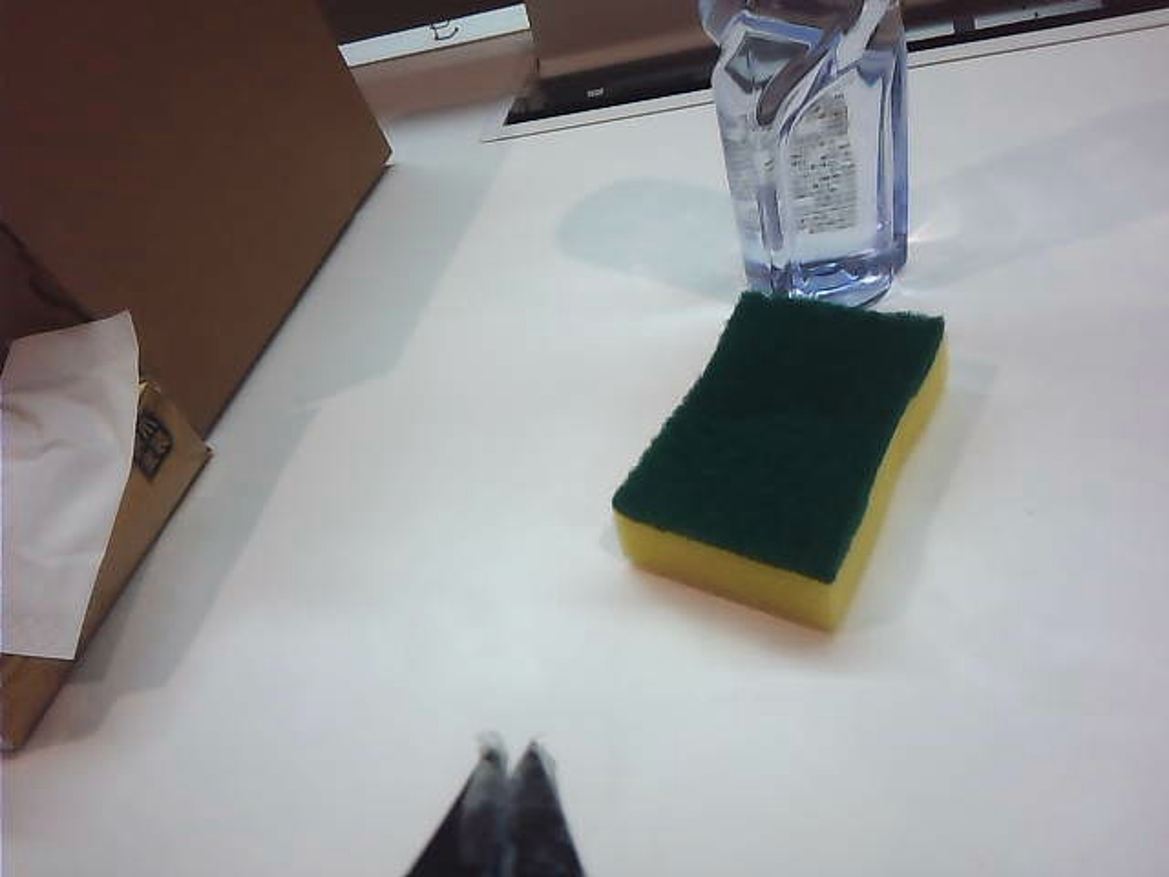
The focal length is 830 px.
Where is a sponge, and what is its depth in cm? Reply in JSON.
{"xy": [786, 448], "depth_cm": 24.6}
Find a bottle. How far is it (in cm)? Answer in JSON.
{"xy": [813, 148], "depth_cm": 26.8}
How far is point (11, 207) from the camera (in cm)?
29.1
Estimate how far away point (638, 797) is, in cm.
21.6
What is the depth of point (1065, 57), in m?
0.394
